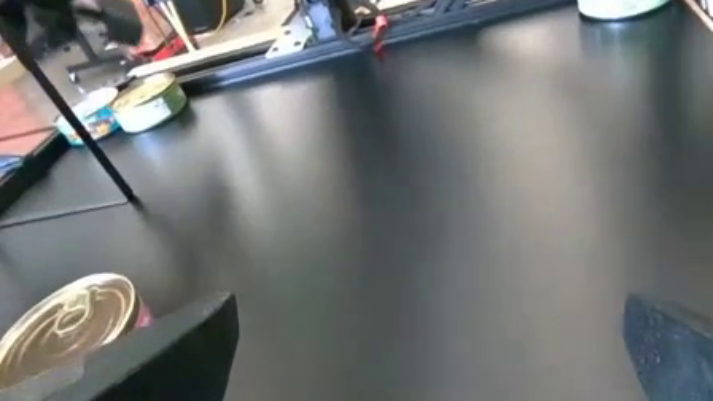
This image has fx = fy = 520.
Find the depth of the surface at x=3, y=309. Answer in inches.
~16.2 in
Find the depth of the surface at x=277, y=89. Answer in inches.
~22.7 in
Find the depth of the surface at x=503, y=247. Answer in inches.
~11.2 in
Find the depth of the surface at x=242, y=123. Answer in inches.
~21.2 in
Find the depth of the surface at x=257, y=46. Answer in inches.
~26.7 in
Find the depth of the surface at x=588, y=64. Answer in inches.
~16.1 in
